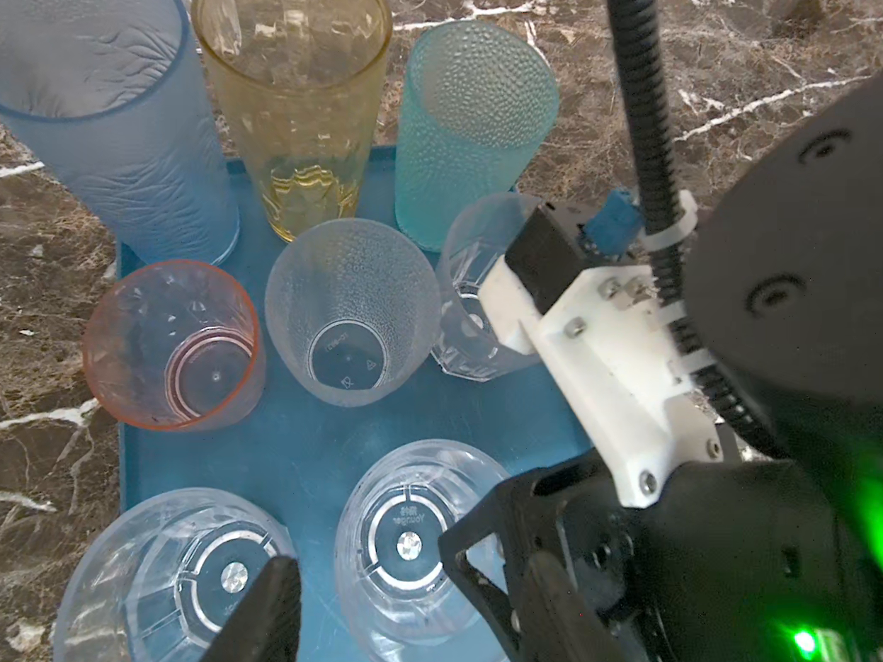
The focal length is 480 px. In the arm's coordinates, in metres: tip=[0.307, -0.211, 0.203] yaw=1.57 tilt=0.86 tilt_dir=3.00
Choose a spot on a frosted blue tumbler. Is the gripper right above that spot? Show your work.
Frosted blue tumbler: pixel (76, 45)
Where the gripper would land: (352, 549)
Offset right in the picture ≈ -0.135 m
Offset up in the picture ≈ 0.196 m
Picture right, in the arm's axes = (cos(yaw), sin(yaw)) = (cos(1.57), sin(1.57)) = (0.001, 1.000)
Picture up, in the arm's axes = (-sin(yaw), cos(yaw)) = (-1.000, 0.001)
Move = offset right * picture right + offset up * picture up = -0.135 * (0.001, 1.000) + 0.196 * (-1.000, 0.001) = (-0.196, -0.135) m
New position = tip + move = (0.307, -0.211) + (-0.196, -0.135) = (0.111, -0.346) m
Length of the move = sqrt((-0.196)^2 + (-0.135)^2) = 0.238 m
Lined up (within 0.02 m)? 0.238 >= 0.02, so no
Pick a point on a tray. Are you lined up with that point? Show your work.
Tray: pixel (294, 459)
Where the gripper would land: (352, 549)
Offset right in the picture ≈ -0.035 m
Offset up in the picture ≈ 0.045 m
Picture right, in the arm's axes = (cos(yaw), sin(yaw)) = (cos(1.57), sin(1.57)) = (0.001, 1.000)
Picture up, in the arm's axes = (-sin(yaw), cos(yaw)) = (-1.000, 0.001)
Move = offset right * picture right + offset up * picture up = -0.035 * (0.001, 1.000) + 0.045 * (-1.000, 0.001) = (-0.045, -0.035) m
New position = tip + move = (0.307, -0.211) + (-0.045, -0.035) = (0.262, -0.246) m
Length of the move = sqrt((-0.045)^2 + (-0.035)^2) = 0.057 m
Lined up (within 0.02 m)? 0.057 >= 0.02, so no
